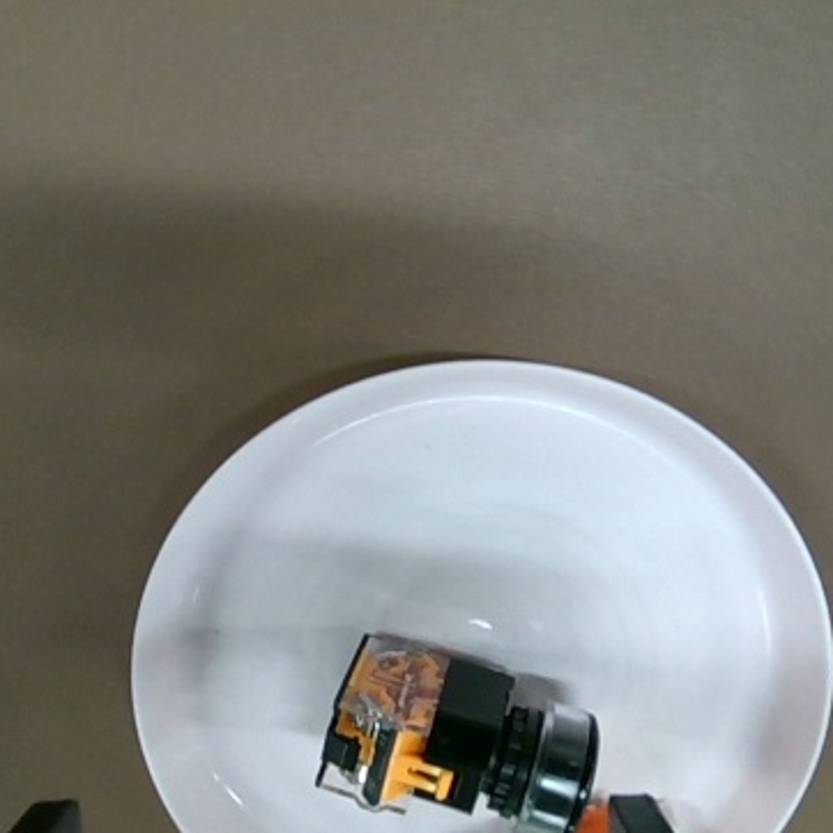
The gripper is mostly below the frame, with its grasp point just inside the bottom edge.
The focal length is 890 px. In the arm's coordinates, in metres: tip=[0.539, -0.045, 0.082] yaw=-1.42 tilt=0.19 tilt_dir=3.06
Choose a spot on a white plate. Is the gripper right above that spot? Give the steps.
White plate: pixel (675, 555)
Spot straight below the gripper: (374, 613)
Error right in the picture ≈ 0.080 m
Error up in the picture ≈ 0.019 m
Picture right, in the arm's axes = (cos(yaw), sin(yaw)) = (cos(-1.42), sin(-1.42)) = (0.150, -0.989)
Picture up, in the arm's axes = (-sin(yaw), cos(yaw)) = (0.989, 0.150)
Move = error right × picture right + error up × picture up = 0.080 × (0.150, -0.989) + 0.019 × (0.989, 0.150) = (0.031, -0.076) m
New position = tip + move = (0.539, -0.045) + (0.031, -0.076) = (0.570, -0.121) m
Distance to move = √(0.031² + (-0.076)²) = 0.082 m
Lined up (within 0.02 m)? 0.082 ≥ 0.02, so no
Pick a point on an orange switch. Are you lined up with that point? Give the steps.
Orange switch: pixel (456, 735)
Spot straight below the gripper: (374, 613)
Error right in the picture ≈ 0.022 m
Error up in the picture ≈ -0.016 m
Picture right, in the arm's axes = (cos(yaw), sin(yaw)) = (cos(-1.42), sin(-1.42)) = (0.150, -0.989)
Picture up, in the arm's axes = (-sin(yaw), cos(yaw)) = (0.989, 0.150)
Move = error right × picture right + error up × picture up = 0.022 × (0.150, -0.989) + (-0.016) × (0.989, 0.150) = (-0.013, -0.024) m
New position = tip + move = (0.539, -0.045) + (-0.013, -0.024) = (0.526, -0.069) m
Distance to move = √((-0.013)² + (-0.024)²) = 0.027 m
Lined up (within 0.02 m)? 0.027 ≥ 0.02, so no
